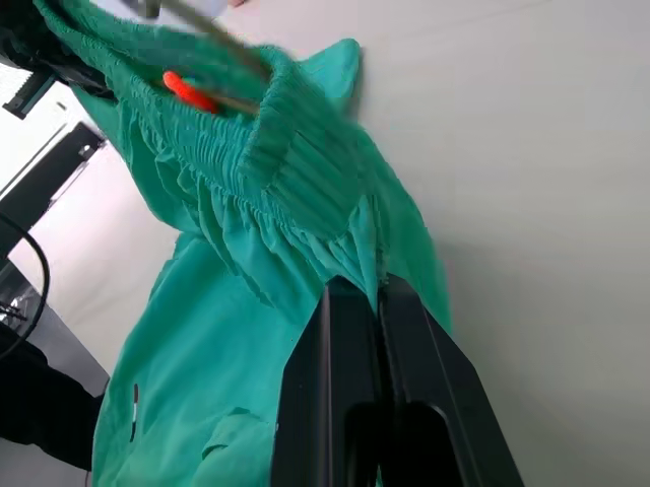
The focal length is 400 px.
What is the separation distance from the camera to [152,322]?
0.844 ft

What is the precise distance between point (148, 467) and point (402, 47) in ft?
1.156

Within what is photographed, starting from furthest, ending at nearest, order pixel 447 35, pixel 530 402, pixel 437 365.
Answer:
pixel 447 35
pixel 530 402
pixel 437 365

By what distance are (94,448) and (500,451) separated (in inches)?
10.48

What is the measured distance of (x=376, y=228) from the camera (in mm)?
86

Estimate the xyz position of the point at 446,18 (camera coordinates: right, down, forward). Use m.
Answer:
(0.104, -0.189, 0.333)

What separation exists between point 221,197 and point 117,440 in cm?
19.2

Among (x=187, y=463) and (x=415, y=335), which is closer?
(x=415, y=335)

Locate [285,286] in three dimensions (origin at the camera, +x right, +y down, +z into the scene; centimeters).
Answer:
(-1.2, 1.5, 13.9)

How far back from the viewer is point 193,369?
22.9 cm

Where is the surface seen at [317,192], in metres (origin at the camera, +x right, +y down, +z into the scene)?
(-0.001, -0.012, 0.090)

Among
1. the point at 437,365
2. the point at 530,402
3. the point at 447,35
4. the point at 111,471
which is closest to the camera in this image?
the point at 437,365

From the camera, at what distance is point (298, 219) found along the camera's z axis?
9.4 cm

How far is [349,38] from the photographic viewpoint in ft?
1.330

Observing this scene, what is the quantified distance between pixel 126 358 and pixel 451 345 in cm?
24.6

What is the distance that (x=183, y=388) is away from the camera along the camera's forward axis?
227 millimetres

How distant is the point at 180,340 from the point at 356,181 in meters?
0.200

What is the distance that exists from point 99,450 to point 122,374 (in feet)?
0.148

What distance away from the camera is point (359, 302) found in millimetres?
75

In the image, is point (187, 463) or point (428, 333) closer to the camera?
point (428, 333)

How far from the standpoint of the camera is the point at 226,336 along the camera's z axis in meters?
0.228

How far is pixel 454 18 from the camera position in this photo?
326 mm

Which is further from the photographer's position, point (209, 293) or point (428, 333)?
point (209, 293)
